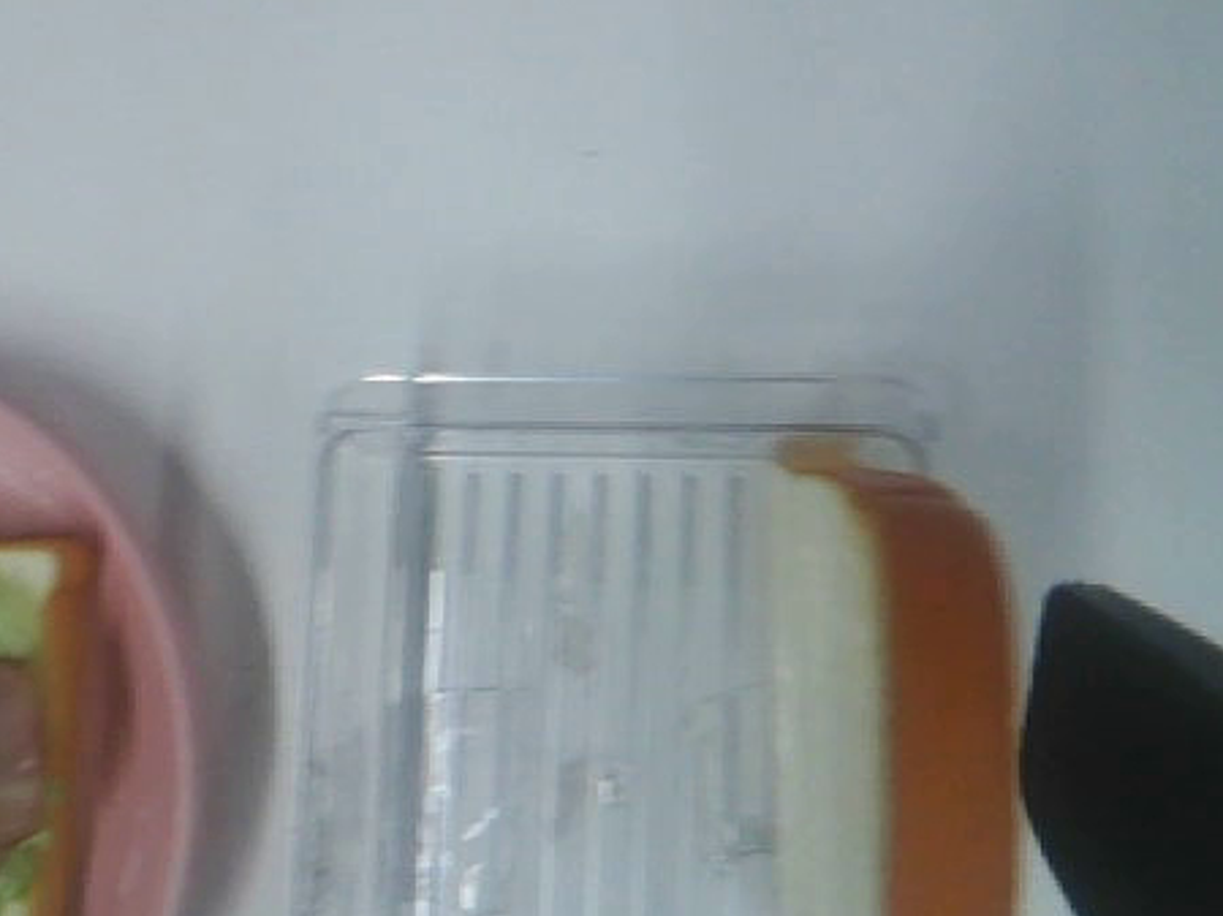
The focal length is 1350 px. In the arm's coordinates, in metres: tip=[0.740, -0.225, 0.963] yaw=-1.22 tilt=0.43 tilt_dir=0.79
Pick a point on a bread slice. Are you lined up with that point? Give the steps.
Bread slice: pixel (890, 735)
Where the gripper would land: (613, 503)
Offset right in the image ≈ 0.047 m
Offset up in the image ≈ -0.022 m
Image right, in the arm's axes = (cos(yaw), sin(yaw)) = (cos(-1.22), sin(-1.22)) = (0.344, -0.939)
Image up, in the arm's axes = (-sin(yaw), cos(yaw)) = (0.939, 0.344)
Move = offset right × image right + offset up × image up = 0.047 × (0.344, -0.939) + (-0.022) × (0.939, 0.344) = (-0.004, -0.052) m
New position = tip + move = (0.740, -0.225) + (-0.004, -0.052) = (0.736, -0.277) m
Length of the move = √((-0.004)² + (-0.052)²) = 0.052 m
Lined up (within 0.02 m)? 0.052 ≥ 0.02, so no
